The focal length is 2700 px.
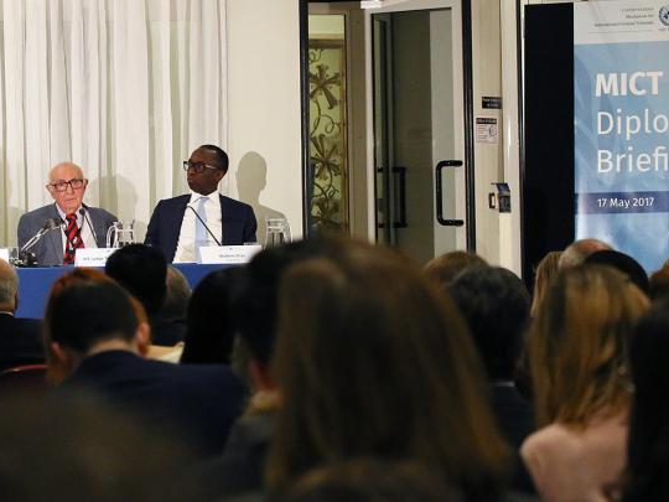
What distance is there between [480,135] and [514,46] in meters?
0.59

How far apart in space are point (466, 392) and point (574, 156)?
11560 mm

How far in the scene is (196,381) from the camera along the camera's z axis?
16.7ft

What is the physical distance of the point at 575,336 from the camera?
4.19 meters

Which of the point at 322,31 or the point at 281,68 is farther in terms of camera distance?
the point at 322,31

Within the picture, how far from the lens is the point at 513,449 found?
175 inches

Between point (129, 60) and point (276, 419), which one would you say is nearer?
point (276, 419)

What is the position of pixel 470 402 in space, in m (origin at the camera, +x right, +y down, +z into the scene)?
(0.12, 0.13, 2.33)

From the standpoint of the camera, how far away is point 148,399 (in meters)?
5.00

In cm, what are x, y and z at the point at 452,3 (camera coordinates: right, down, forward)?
(71, -149, 1619)

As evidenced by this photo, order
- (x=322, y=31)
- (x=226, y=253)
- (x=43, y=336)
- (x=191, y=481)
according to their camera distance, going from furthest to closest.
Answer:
(x=322, y=31) > (x=226, y=253) > (x=43, y=336) > (x=191, y=481)

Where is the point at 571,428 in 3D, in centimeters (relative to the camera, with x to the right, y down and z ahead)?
(36, 27, 410)

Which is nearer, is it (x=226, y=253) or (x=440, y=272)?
(x=440, y=272)

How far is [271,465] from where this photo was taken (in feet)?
7.44

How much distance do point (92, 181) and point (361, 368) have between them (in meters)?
13.8

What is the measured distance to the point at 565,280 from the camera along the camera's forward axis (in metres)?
4.31

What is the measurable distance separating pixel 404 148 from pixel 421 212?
0.43 m

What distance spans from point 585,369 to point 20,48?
11.8 meters

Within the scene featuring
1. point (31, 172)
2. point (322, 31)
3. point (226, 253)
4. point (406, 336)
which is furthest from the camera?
point (322, 31)

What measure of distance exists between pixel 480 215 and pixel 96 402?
48.8ft

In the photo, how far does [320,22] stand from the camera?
19.7m

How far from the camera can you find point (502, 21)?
1600 cm

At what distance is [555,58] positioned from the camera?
45.1 ft
